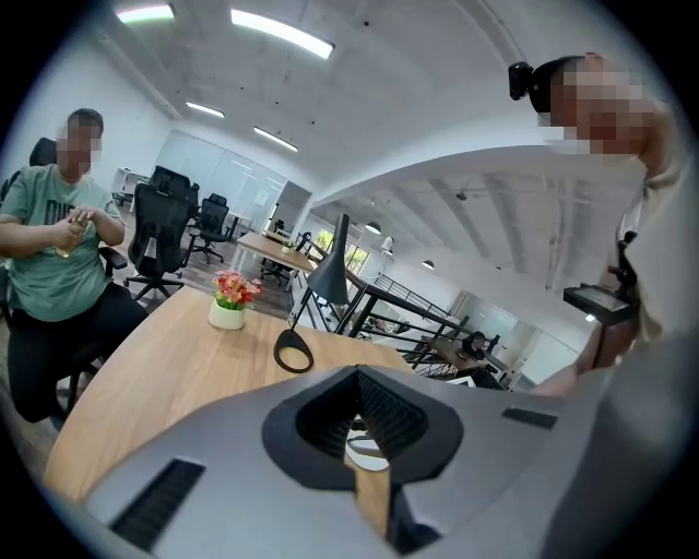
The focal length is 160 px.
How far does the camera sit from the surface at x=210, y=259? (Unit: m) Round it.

2.32 metres.

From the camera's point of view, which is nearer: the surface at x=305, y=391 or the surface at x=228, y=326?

Pretty sure it's the surface at x=305, y=391.

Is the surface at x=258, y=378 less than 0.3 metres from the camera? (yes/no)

no

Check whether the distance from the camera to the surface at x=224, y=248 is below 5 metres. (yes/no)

yes

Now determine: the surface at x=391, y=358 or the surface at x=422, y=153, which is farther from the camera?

The surface at x=422, y=153.

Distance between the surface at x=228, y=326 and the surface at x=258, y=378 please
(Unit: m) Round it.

About 0.21 metres apart.

